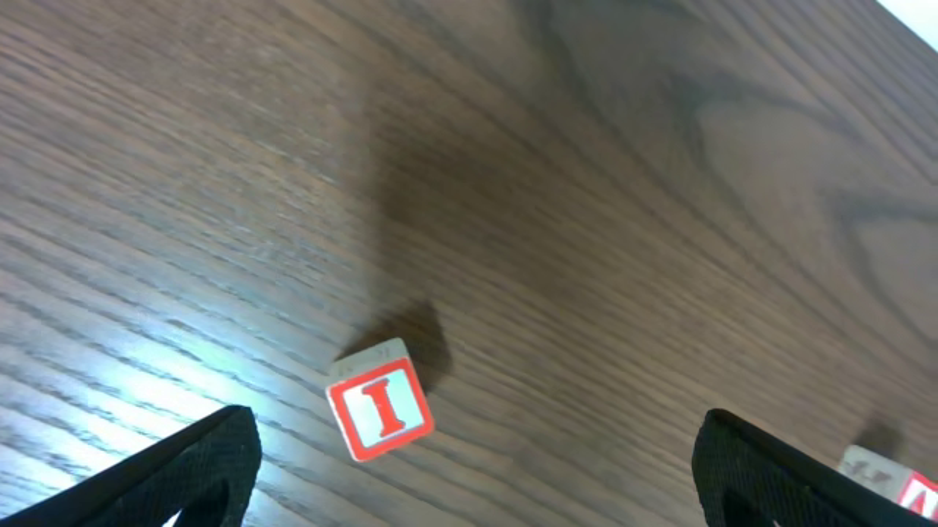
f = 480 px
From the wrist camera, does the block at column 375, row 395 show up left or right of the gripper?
Left

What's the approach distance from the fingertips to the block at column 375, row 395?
56 mm

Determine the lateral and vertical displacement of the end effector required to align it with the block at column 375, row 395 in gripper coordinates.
Left by 33 mm; down by 41 mm

